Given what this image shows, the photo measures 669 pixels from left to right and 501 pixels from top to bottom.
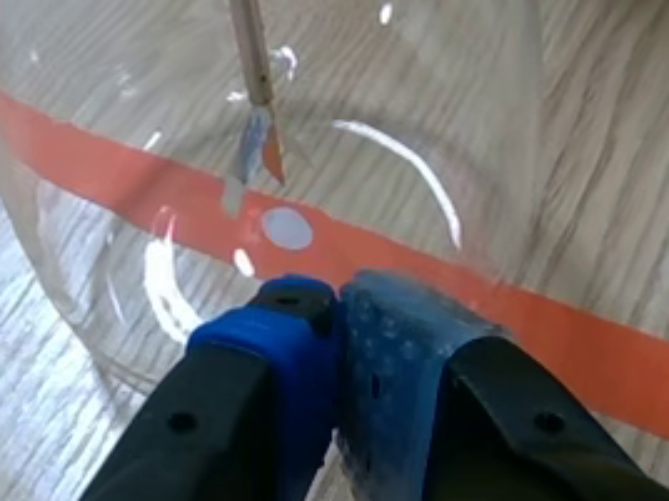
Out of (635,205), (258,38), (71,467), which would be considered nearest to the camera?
(258,38)

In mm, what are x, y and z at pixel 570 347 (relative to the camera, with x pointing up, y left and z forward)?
(-19, -45, 191)

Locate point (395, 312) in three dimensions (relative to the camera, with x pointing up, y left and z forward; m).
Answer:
(-0.007, -0.007, 0.112)

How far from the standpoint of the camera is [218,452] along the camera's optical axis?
0.281 feet

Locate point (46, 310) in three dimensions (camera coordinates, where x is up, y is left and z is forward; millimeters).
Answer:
(-13, 60, 200)

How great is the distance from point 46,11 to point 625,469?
91 mm

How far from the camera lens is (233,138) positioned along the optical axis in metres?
0.13

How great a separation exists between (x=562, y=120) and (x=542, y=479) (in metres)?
0.15

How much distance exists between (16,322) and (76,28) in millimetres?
91

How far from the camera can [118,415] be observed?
18.6cm

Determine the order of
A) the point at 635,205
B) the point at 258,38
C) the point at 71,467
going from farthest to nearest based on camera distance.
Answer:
the point at 635,205, the point at 71,467, the point at 258,38

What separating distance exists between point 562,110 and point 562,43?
0.02m

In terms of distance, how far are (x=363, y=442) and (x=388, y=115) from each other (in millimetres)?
48

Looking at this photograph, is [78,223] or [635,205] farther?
[635,205]

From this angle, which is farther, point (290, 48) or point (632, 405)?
point (632, 405)

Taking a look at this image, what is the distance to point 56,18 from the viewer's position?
0.417 feet

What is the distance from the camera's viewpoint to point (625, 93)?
0.23 meters

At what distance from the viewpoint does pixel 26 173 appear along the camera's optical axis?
142mm

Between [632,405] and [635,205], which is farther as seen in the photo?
[635,205]

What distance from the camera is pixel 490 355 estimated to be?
4.08 inches

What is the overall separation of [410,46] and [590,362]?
7.9 centimetres

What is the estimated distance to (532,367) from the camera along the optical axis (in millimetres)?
101

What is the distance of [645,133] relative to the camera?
221mm
